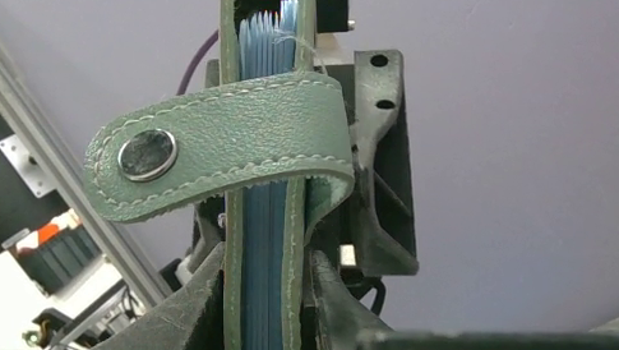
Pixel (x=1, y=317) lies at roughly 116.4 inches from the camera.
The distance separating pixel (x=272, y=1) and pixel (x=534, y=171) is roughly 27.0 inches.
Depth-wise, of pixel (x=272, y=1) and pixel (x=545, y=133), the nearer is pixel (x=272, y=1).
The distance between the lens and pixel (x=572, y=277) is 30.1 inches.
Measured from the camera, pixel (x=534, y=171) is 29.0 inches away.
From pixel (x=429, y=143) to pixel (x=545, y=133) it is 5.8 inches.
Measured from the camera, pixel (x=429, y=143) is 29.1 inches away.
